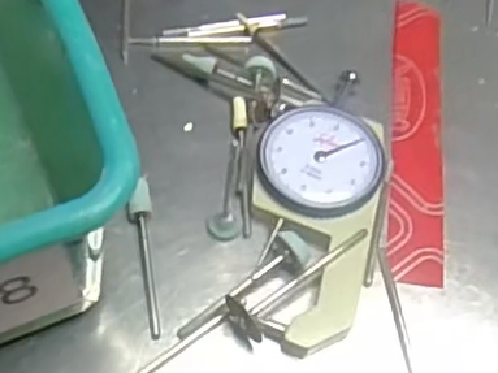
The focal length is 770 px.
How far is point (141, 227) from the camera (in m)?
0.215
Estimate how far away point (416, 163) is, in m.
0.246
